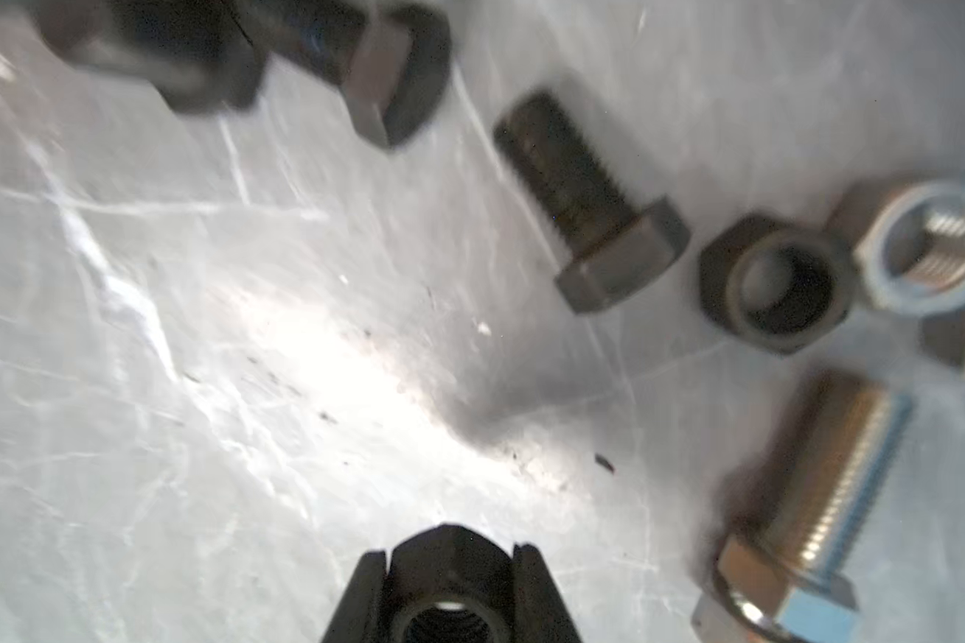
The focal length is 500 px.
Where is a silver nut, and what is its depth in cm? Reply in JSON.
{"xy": [924, 232], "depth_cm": 9.9}
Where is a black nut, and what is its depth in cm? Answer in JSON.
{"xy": [453, 575], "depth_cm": 8.5}
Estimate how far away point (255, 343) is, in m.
0.130
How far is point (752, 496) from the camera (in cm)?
11.9
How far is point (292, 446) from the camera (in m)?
0.136
